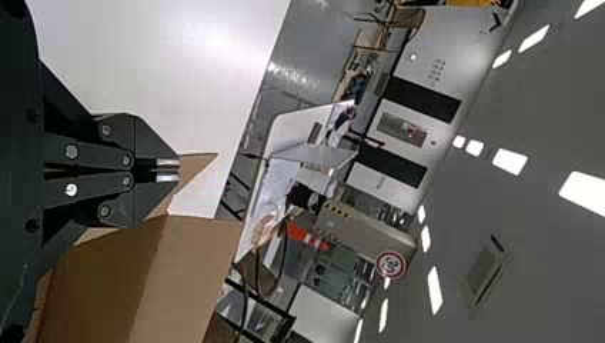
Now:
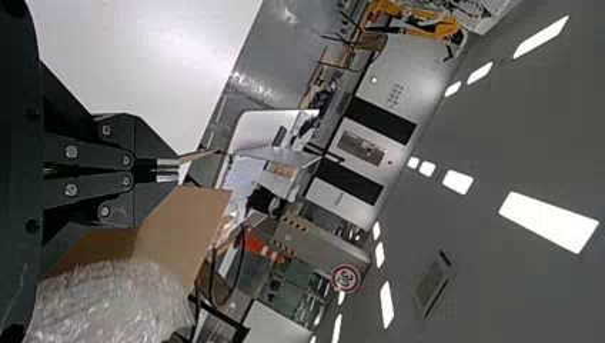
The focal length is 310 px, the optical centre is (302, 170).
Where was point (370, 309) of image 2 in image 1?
[417, 294]
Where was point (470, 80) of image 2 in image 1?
[522, 48]
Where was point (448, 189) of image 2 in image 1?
[499, 169]
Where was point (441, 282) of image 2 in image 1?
[494, 268]
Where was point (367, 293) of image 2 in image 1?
[414, 278]
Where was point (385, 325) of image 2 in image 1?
[434, 310]
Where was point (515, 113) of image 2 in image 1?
[578, 82]
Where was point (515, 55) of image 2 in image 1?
[577, 14]
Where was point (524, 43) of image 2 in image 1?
[587, 1]
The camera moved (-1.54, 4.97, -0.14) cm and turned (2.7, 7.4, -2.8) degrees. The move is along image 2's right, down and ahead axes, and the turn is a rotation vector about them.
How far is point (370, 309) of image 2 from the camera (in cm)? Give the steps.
In image 1: (417, 294)
Lens distortion: small
With the camera's turn undone = (417, 294) rotated by (-2.7, -7.4, 2.8) degrees = (369, 311)
Disparity in y = 311 − 309 = 2 px, too small to triangulate
Depth ≈ 604.2 cm
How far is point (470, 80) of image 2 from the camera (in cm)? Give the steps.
In image 1: (522, 48)
Lens distortion: small
With the camera's turn undone = (522, 48) rotated by (-2.7, -7.4, 2.8) degrees = (468, 82)
Disparity in x = 468 − 470 = -2 px, too small to triangulate
Depth ≈ 739.3 cm
